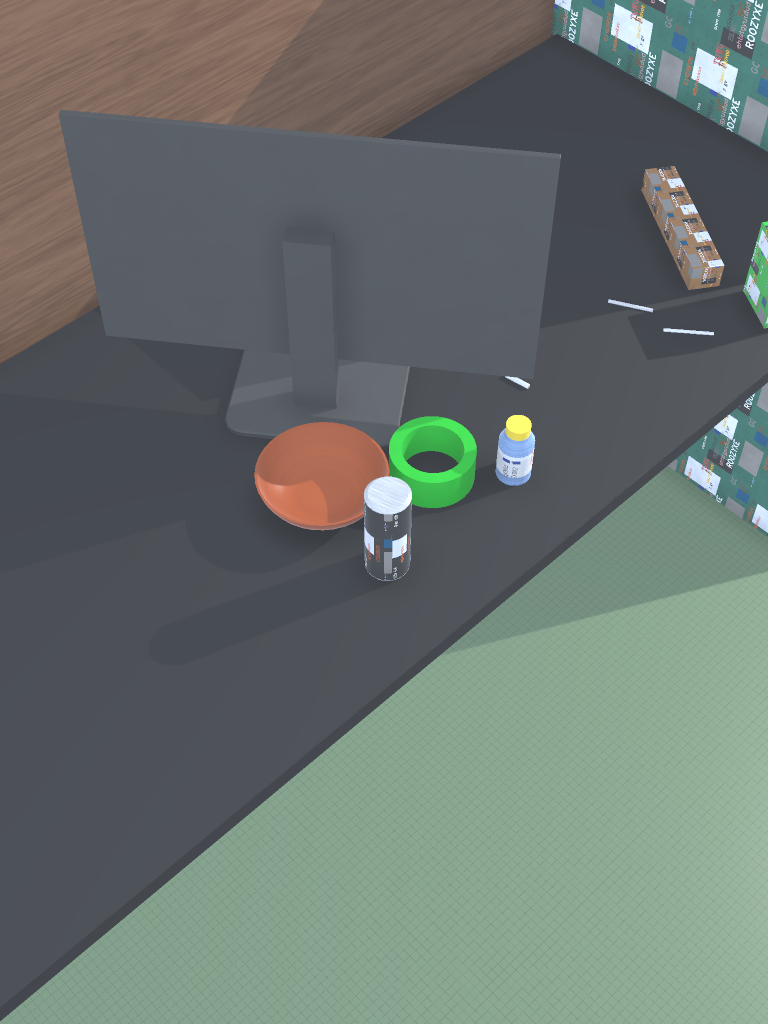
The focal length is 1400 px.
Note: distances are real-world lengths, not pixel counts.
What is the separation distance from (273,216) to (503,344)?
318 millimetres

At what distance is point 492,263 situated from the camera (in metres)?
1.59

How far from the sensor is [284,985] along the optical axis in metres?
2.11

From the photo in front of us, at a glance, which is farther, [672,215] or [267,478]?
[672,215]

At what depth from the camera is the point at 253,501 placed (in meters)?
1.70

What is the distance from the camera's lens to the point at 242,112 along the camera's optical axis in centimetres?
191.4

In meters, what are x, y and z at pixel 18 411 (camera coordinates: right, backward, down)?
(-0.467, -1.794, -0.128)

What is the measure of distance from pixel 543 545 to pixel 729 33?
0.89m

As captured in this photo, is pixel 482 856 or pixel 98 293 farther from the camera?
pixel 482 856

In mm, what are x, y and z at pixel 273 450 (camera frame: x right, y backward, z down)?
(-134, -1706, -75)

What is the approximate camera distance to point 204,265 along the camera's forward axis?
1.66 meters

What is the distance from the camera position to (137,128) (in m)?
1.51

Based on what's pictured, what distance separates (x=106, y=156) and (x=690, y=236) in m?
0.83

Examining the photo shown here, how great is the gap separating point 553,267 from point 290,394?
1.433 feet

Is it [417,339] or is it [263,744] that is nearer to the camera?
[263,744]

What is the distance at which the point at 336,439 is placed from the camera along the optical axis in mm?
1728

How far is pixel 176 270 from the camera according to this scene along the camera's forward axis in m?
1.67
